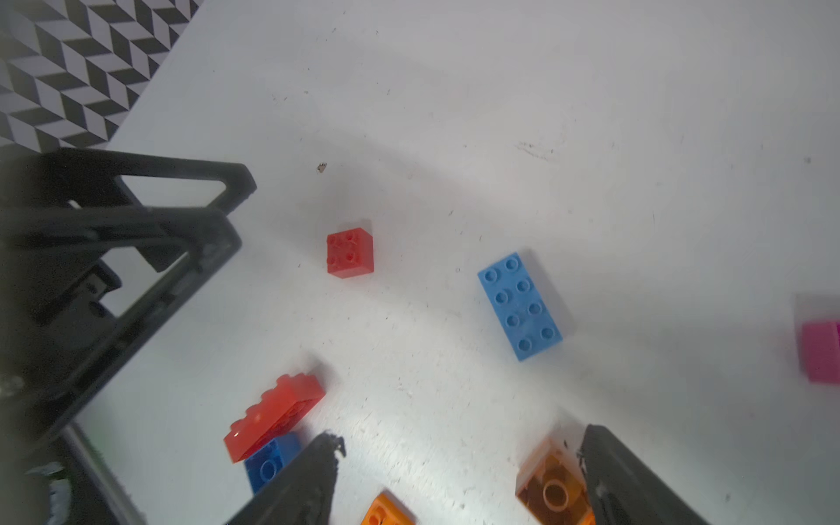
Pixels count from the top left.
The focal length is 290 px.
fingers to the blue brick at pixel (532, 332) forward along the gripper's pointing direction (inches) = 3.6
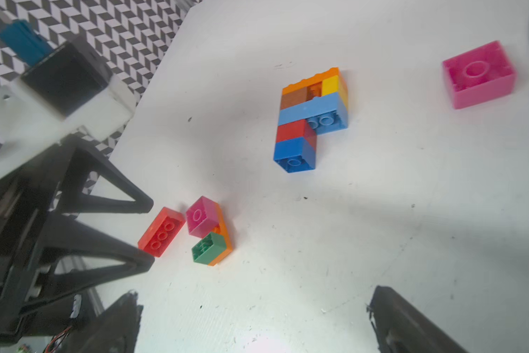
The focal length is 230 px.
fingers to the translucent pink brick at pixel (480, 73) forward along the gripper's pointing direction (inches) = 4.5
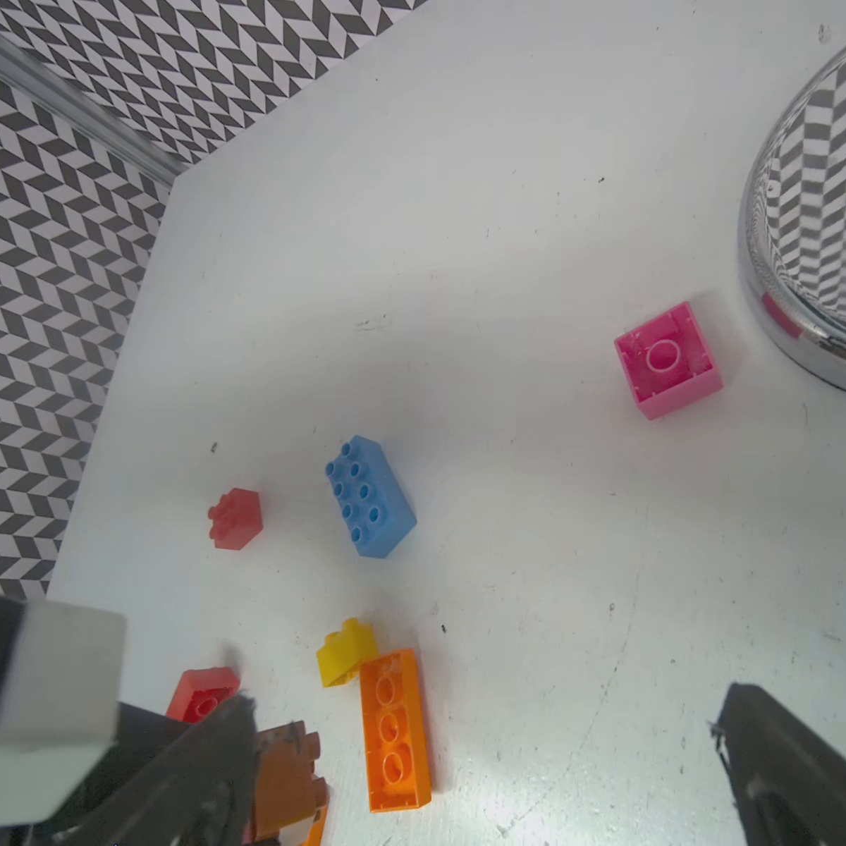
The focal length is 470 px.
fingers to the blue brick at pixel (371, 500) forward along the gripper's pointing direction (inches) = 6.2
